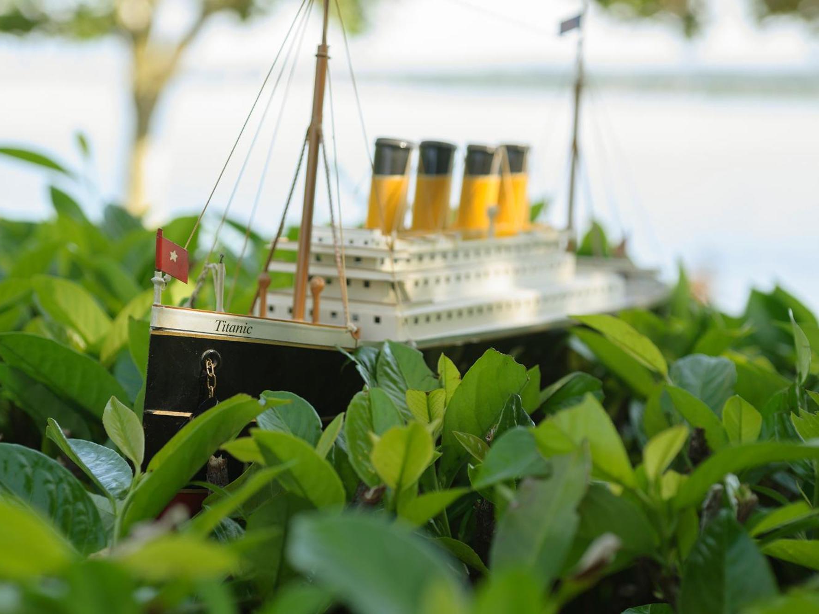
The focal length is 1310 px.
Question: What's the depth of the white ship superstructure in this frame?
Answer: Around 820mm

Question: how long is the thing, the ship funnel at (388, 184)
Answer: Around 58mm

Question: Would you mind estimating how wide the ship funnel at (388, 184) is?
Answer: Around 23mm

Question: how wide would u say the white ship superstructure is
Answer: Around 65mm

